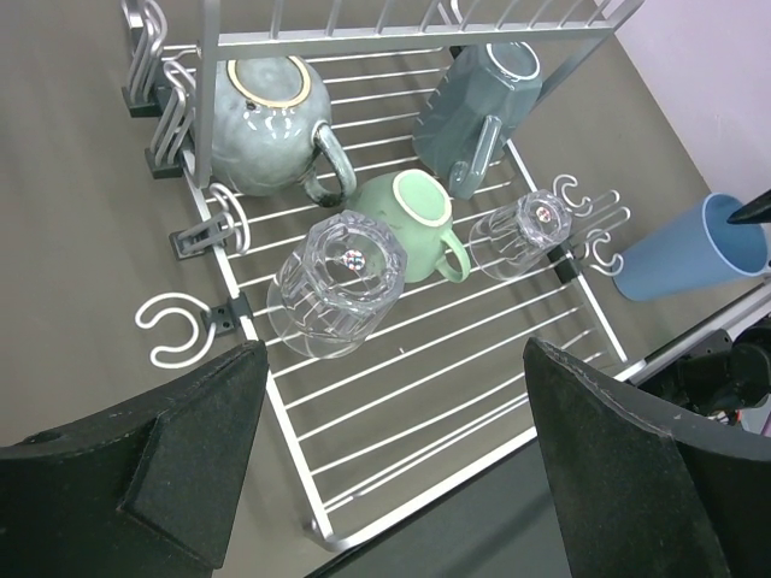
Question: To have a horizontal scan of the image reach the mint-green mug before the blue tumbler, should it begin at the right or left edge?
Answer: left

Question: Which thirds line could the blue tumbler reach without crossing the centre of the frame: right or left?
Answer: right

